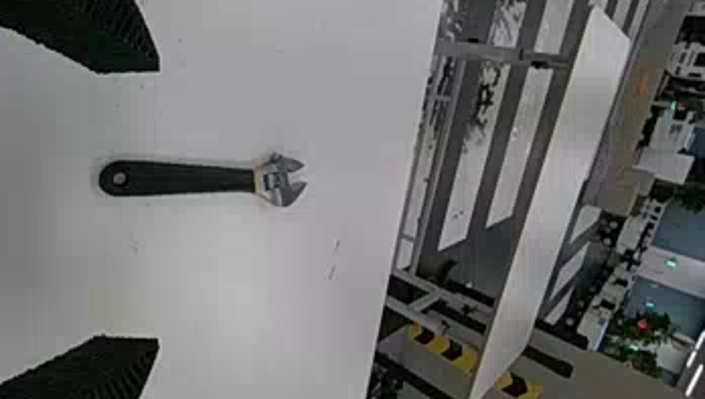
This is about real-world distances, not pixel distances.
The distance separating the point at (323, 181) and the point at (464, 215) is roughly 2.5 m.
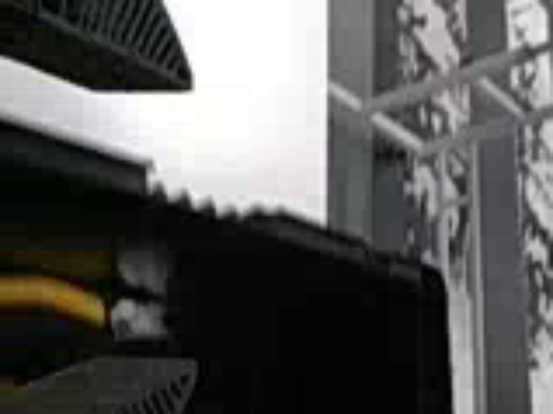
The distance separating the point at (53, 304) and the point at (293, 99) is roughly 0.3 m.
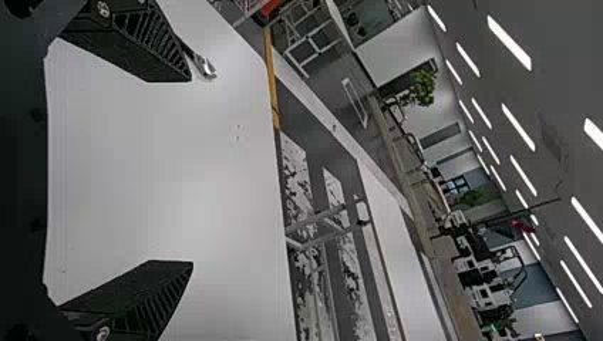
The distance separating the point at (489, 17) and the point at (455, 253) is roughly 4.2 m.
